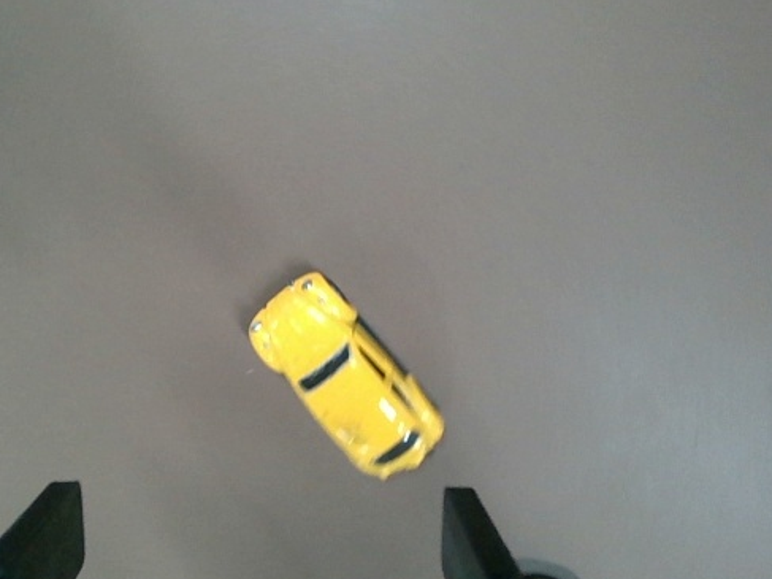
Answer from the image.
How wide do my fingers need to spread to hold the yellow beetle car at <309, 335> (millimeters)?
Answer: Approximately 46 millimetres
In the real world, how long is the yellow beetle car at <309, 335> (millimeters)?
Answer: Approximately 102 millimetres
